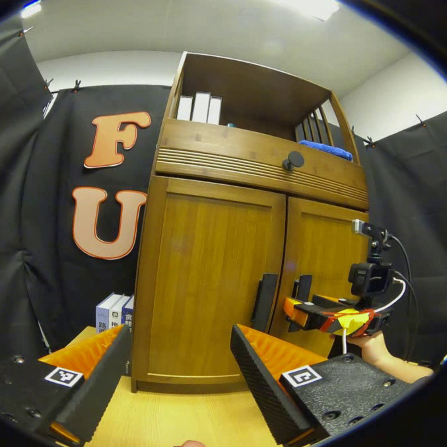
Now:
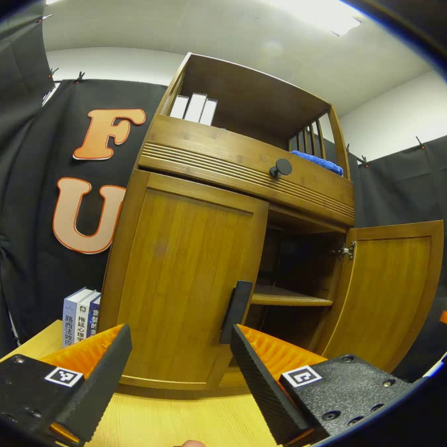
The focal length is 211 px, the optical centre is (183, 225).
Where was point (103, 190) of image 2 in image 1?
[119, 196]
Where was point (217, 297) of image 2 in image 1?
[246, 291]
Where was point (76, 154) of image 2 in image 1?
[87, 163]
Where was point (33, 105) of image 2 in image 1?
[34, 119]
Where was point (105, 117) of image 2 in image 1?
[110, 123]
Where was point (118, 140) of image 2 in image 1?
[127, 145]
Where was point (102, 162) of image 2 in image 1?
[114, 168]
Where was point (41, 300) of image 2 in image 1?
[70, 309]
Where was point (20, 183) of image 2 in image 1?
[34, 197]
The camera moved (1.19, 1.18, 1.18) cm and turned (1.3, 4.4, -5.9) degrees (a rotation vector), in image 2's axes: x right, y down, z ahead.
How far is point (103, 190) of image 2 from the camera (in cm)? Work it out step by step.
Match in image 1: (119, 196)
Lens distortion: too large to triangulate
Depth ~ 75.1 cm
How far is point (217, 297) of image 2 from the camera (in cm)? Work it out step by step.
Match in image 1: (246, 291)
Lens distortion: too large to triangulate
Depth ~ 36.6 cm
